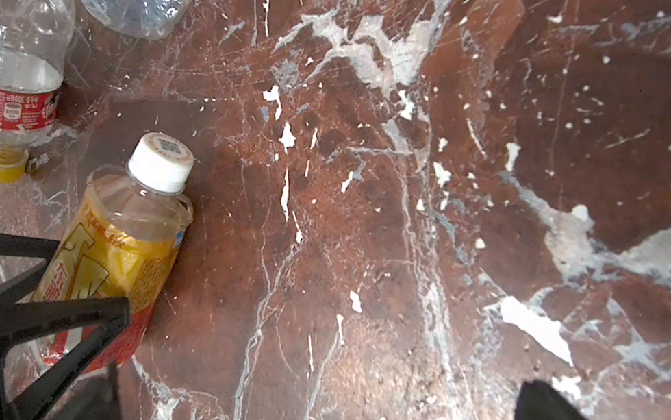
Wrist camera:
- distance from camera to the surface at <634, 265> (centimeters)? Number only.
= 16.2
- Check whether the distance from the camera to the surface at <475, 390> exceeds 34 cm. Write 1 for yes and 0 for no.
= 0
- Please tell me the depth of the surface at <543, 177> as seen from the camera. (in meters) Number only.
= 0.174
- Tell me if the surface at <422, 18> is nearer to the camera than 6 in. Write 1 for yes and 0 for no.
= 0
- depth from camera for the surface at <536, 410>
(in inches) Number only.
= 3.7
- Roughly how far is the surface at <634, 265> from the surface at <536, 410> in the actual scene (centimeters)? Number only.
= 9.4
